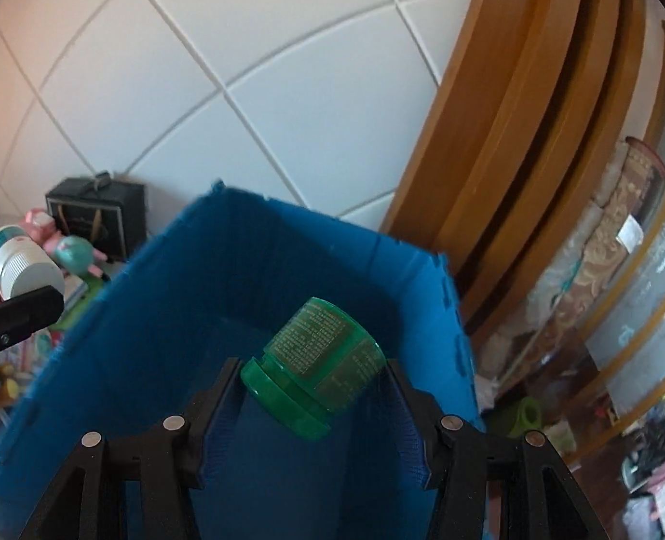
Question: Find the distance between point (125, 452) and the camera. A rough figure will do. Write numbers in words.
Answer: Five centimetres.

Question: The green bottle at (319, 367) and point (239, 44): which one is nearer to the camera?
Answer: The green bottle at (319, 367).

Question: In this picture, how far from the camera is point (220, 229)? A rough figure will do. Write numbers in words.
Answer: Forty-three centimetres.

Question: Hey, which is nearer the camera, point (188, 321) or point (251, 154)?
Answer: Point (188, 321).

Question: How far is it from point (251, 154) over to the green bottle at (319, 367)? A rough figure will do. Write numbers in words.
Answer: Fifty-nine centimetres.

